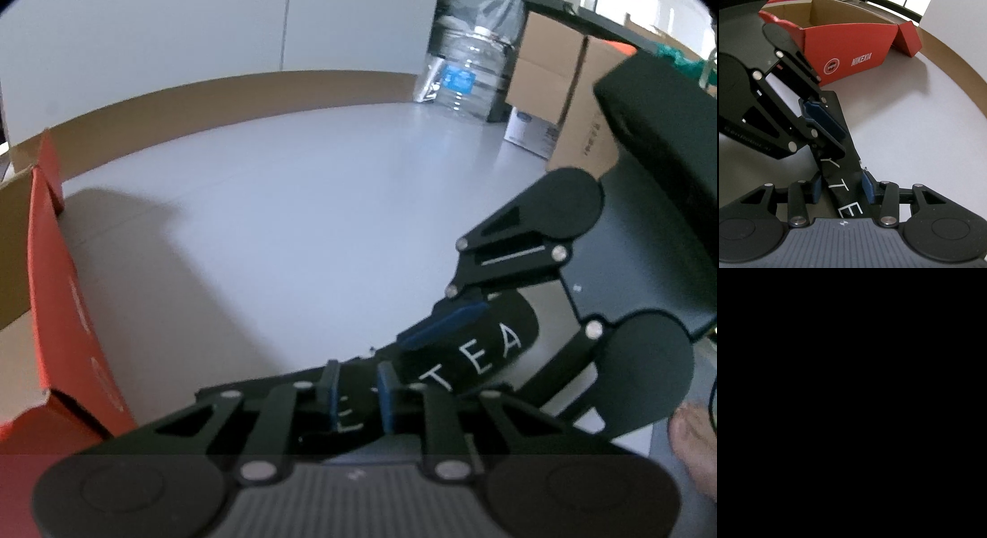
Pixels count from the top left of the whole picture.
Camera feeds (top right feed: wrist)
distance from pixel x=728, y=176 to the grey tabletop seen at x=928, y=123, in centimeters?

About 32.2 centimeters apart.

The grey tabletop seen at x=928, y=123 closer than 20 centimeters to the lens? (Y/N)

N

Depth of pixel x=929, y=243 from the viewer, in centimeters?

The depth is 3.5 centimeters.

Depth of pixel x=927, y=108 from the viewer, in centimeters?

Roughly 28.0 centimeters.

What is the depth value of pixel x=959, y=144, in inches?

Maybe 10.2 inches.

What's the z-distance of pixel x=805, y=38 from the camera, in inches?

5.6 inches or so.

